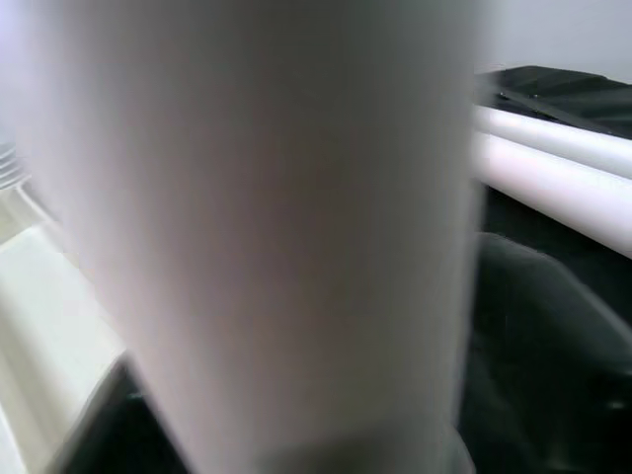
3D distance between pixel (221, 276) and pixel (158, 55) - 3.0 cm
3D distance between pixel (292, 289) and pixel (431, 144) - 2.7 cm
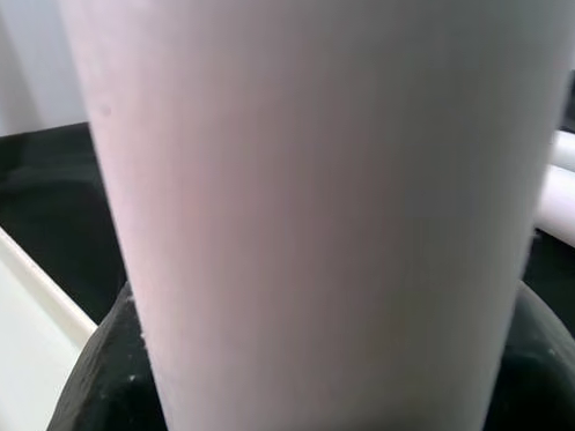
3D distance between pixel (163, 220) and pixel (332, 346) - 2.3 cm
3D distance between pixel (522, 160) and pixel (270, 279) - 2.9 cm
